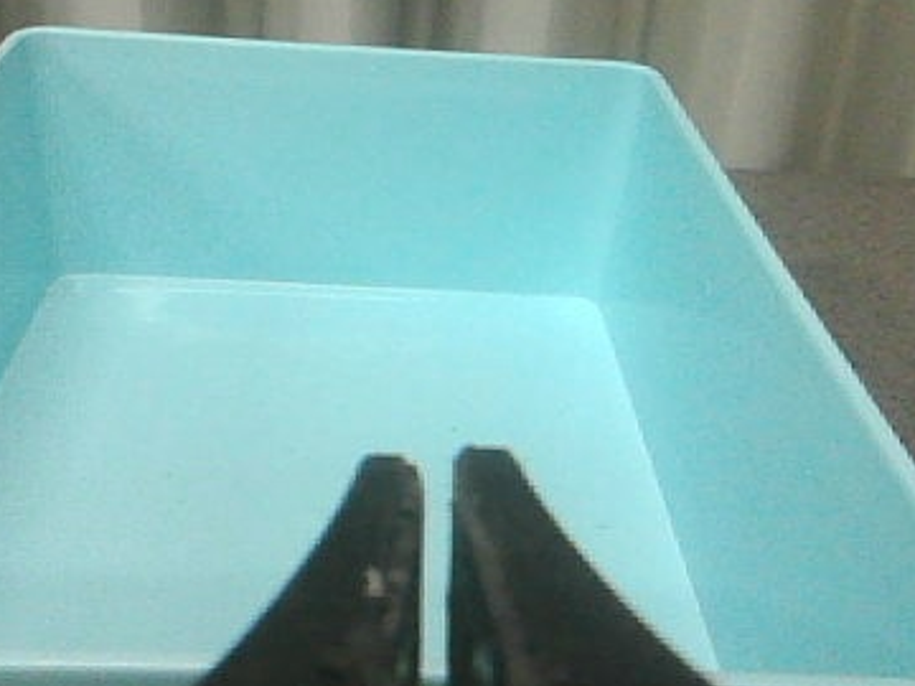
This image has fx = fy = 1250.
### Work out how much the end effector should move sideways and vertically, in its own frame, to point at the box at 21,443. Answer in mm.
126 mm left / 124 mm down

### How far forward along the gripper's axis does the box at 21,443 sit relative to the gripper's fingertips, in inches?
10.0 in

